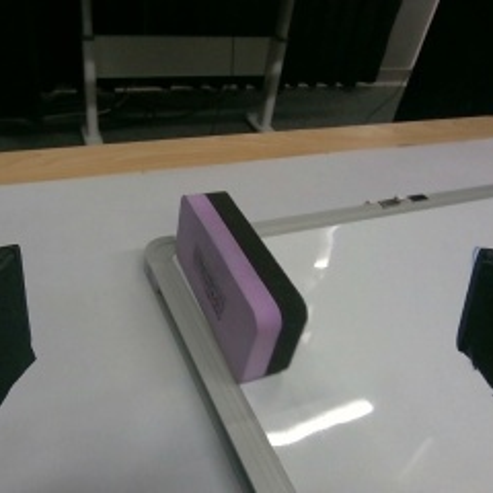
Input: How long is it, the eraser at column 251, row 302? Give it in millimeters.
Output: 109 mm.
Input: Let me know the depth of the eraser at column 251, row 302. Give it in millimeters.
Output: 207 mm.
